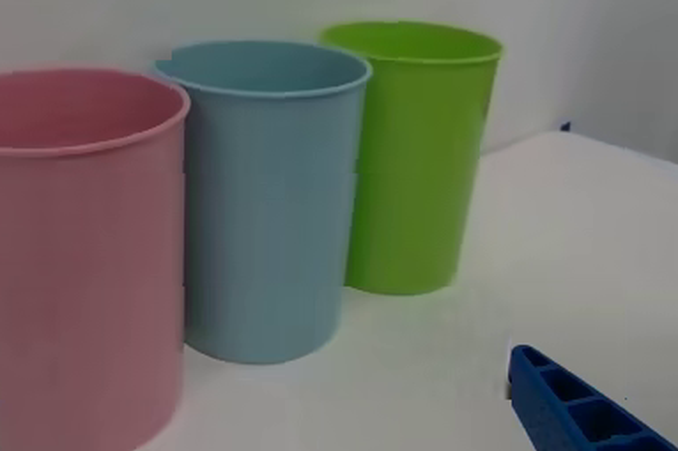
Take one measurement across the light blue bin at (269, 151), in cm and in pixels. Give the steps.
Actual size ≈ 26.7 cm
Edge pixels: (263, 41), (263, 361)
Size in the image = 361 - 41 = 320 px
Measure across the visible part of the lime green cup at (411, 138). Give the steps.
Actual size ≈ 26.7 cm
Edge pixels: (411, 22), (411, 292)
Size in the image = 292 - 22 = 270 px
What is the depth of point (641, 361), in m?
0.563
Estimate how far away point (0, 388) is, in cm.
42.6
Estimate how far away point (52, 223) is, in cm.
37.4
